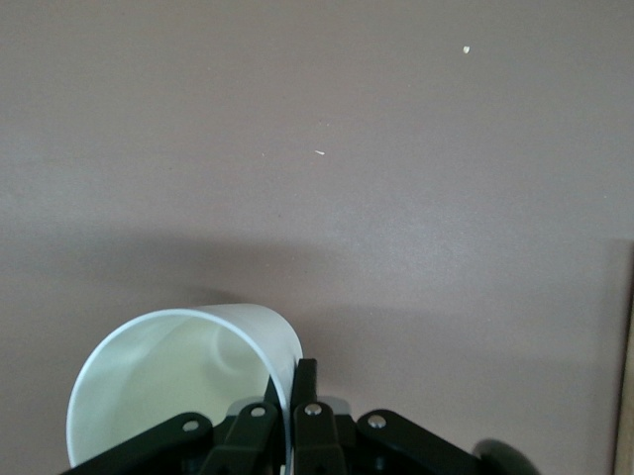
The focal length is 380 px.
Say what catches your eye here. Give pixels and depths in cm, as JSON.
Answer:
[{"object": "cup", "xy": [169, 381], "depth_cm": 18.2}]

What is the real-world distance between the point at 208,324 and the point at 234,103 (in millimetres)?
151

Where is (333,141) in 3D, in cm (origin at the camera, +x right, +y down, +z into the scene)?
(1.0, -6.8, 26.5)

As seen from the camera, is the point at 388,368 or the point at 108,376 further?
the point at 388,368

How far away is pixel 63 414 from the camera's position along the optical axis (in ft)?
0.843

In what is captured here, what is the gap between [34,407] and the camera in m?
0.257

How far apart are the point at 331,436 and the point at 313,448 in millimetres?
11

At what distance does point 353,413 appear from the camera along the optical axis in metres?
0.259

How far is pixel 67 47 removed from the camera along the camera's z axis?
26.4 centimetres

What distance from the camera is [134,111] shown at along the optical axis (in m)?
0.264

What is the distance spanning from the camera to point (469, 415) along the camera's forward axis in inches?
10.22

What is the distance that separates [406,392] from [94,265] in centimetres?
23.0

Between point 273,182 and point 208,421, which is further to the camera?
point 273,182

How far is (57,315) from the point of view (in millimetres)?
259

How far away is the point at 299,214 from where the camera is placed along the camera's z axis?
0.263 meters

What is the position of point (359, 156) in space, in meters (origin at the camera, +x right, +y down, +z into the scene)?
(0.027, -0.057, 0.264)

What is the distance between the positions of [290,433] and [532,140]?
249 mm
